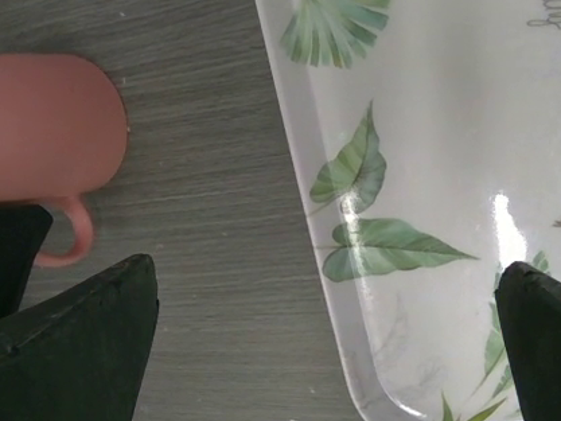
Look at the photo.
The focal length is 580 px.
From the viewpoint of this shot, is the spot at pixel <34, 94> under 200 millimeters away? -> No.
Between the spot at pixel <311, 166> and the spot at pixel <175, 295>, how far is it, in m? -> It comes to 0.126 meters.
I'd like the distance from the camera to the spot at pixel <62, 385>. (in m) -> Close to 0.103 meters.
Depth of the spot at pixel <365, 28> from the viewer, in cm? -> About 26.7 centimeters.
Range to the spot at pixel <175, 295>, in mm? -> I'd estimate 356 millimeters.
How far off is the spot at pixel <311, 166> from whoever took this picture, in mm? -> It's roughly 287 millimeters from the lens.
